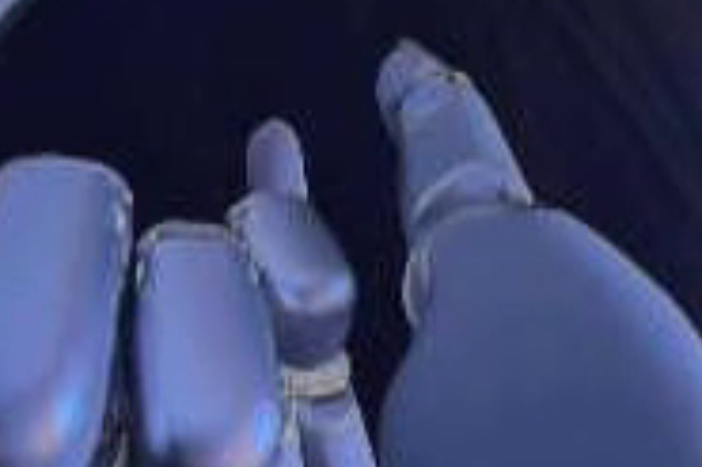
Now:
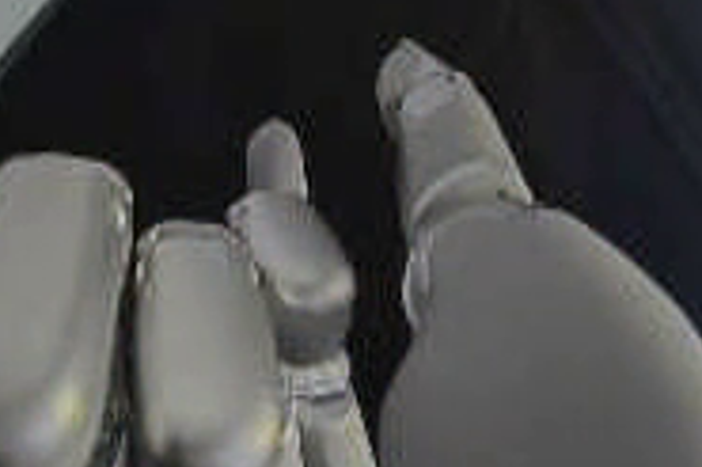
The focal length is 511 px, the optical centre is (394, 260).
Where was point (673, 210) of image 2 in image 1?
[655, 222]
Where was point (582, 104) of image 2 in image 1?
[563, 116]
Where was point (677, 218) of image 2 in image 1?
[659, 230]
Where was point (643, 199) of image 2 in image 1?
[624, 211]
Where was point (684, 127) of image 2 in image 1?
[667, 138]
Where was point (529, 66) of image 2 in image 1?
[509, 77]
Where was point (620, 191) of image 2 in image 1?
[601, 204]
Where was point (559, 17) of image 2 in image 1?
[540, 27]
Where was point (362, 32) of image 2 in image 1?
[338, 43]
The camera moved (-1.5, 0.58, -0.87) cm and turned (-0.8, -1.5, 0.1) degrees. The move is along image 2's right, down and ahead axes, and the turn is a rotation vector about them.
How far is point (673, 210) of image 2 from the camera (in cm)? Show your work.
Match in image 1: (655, 222)
Lens distortion: too large to triangulate
Estimated depth ≈ 93.9 cm
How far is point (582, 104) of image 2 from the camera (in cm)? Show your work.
Match in image 1: (563, 116)
Lens distortion: too large to triangulate
Estimated depth ≈ 87.3 cm
